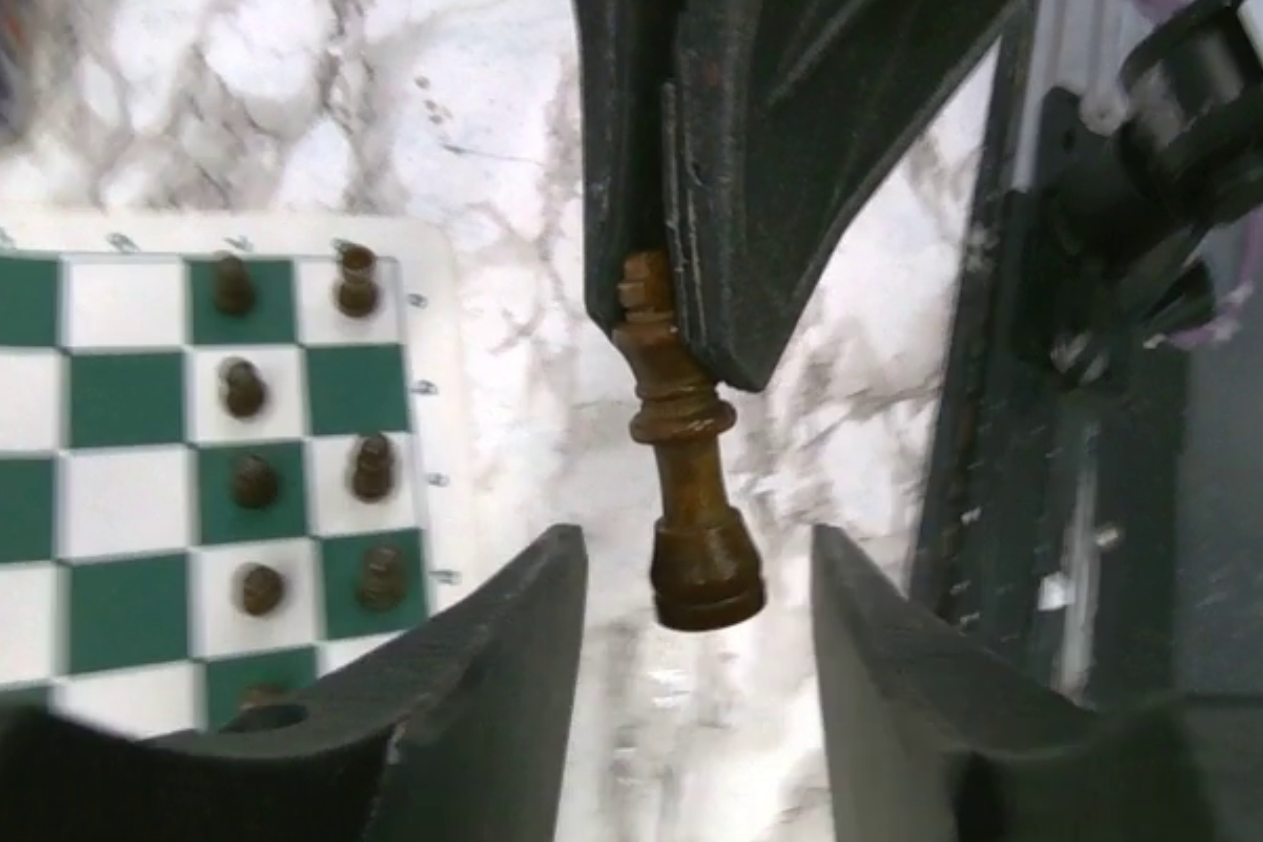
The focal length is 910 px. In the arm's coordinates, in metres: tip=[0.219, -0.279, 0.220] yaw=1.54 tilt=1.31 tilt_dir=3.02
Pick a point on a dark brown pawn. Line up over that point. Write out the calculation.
Dark brown pawn: at (381, 565)
Spot straight below the gripper: (695, 545)
Offset right in the picture ≈ -0.055 m
Offset up in the picture ≈ 0.044 m, after correcting for the viewing angle (in raw pixels, the point is below the landing spot)
Picture right, in the arm's axes = (cos(yaw), sin(yaw)) = (cos(1.54), sin(1.54)) = (0.031, 1.000)
Picture up, in the arm's axes = (-sin(yaw), cos(yaw)) = (-1.000, 0.031)
Move = offset right × picture right + offset up × picture up = -0.055 × (0.031, 1.000) + 0.044 × (-1.000, 0.031) = (-0.046, -0.054) m
Target = tip + move = (0.219, -0.279) + (-0.046, -0.054) = (0.173, -0.333) m
Length of the move = √((-0.046)² + (-0.054)²) = 0.071 m
Lined up before the move (within 0.02 m)? 0.071 ≥ 0.02, so no
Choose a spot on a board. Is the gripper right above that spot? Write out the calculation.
Board: at (53, 544)
Spot straight below the gripper: (695, 545)
Offset right in the picture ≈ -0.154 m
Offset up in the picture ≈ 0.043 m
Picture right, in the arm's axes = (cos(yaw), sin(yaw)) = (cos(1.54), sin(1.54)) = (0.031, 1.000)
Picture up, in the arm's axes = (-sin(yaw), cos(yaw)) = (-1.000, 0.031)
Move = offset right × picture right + offset up × picture up = -0.154 × (0.031, 1.000) + 0.043 × (-1.000, 0.031) = (-0.048, -0.153) m
Target = tip + move = (0.219, -0.279) + (-0.048, -0.153) = (0.171, -0.432) m
Length of the move = √((-0.048)² + (-0.153)²) = 0.160 m
Lined up (within 0.02 m)? 0.160 ≥ 0.02, so no
